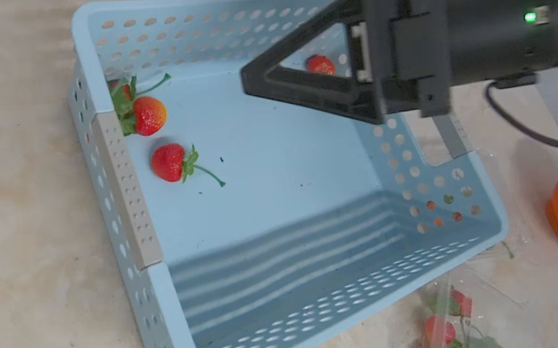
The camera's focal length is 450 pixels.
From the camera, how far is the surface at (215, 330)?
It's roughly 12.0 inches from the lens.

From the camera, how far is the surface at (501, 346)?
It's roughly 18.8 inches from the lens.

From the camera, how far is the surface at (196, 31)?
It's roughly 12.1 inches from the lens.

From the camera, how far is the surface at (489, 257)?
It's roughly 20.4 inches from the lens.

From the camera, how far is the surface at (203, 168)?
It's roughly 12.8 inches from the lens.

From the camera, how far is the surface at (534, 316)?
It's roughly 20.9 inches from the lens.

